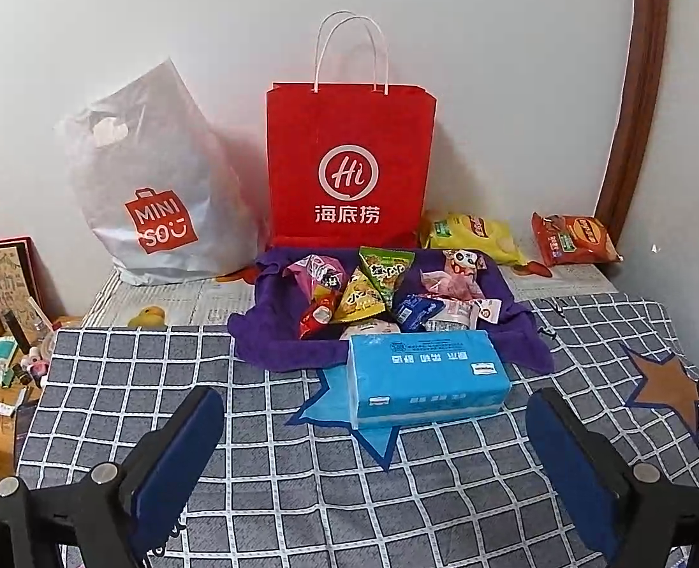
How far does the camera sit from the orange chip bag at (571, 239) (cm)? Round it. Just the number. 67
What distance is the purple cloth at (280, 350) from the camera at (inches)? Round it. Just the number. 17
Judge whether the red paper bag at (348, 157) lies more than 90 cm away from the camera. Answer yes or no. no
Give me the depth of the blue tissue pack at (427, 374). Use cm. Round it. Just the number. 37
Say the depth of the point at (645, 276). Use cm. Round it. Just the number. 64
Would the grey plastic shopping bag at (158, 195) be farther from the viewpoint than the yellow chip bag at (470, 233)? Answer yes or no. no
